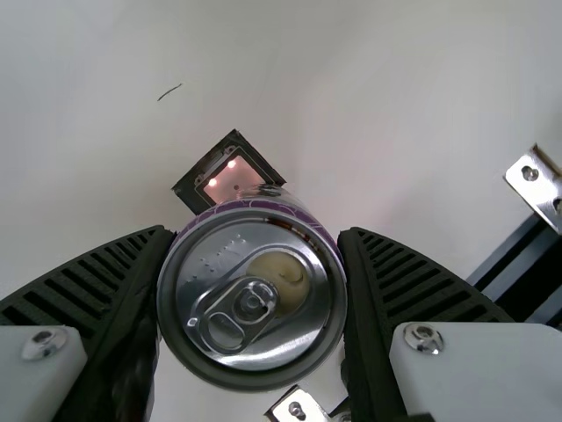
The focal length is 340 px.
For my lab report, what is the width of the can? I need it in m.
0.058

